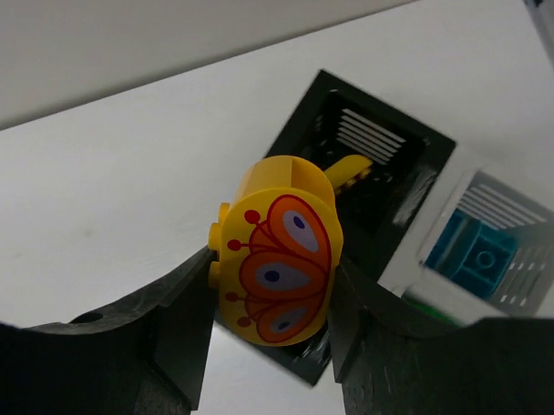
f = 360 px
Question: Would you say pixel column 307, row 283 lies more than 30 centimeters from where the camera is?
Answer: No.

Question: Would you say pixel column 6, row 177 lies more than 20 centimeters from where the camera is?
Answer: Yes.

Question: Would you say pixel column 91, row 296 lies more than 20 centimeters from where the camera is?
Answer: Yes.

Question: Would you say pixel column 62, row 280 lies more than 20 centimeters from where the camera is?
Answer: Yes.

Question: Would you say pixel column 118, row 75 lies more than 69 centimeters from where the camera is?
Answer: No.

